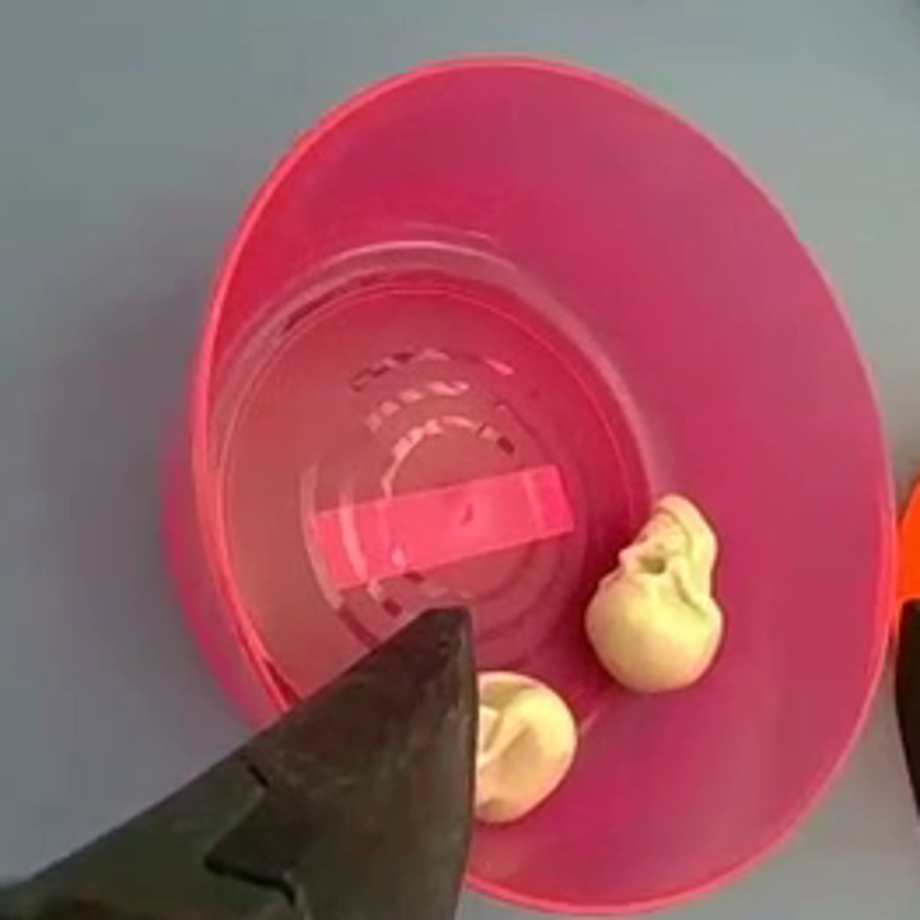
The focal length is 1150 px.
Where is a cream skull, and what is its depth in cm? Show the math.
Pixel: (655, 617)
Opposite edges: (617, 681), (714, 536)
Size in the image = sqrt((714 - 617)^2 + (681 - 536)^2) = 174 px
Actual size ≈ 3.1 cm
Depth = focal length * actual size / size in the image = 1150 * 3.1 / 174 = 20.5 cm
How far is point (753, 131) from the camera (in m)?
0.264
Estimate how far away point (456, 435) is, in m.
0.195
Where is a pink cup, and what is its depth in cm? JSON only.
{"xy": [529, 341], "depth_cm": 20.8}
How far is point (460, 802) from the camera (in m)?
0.098
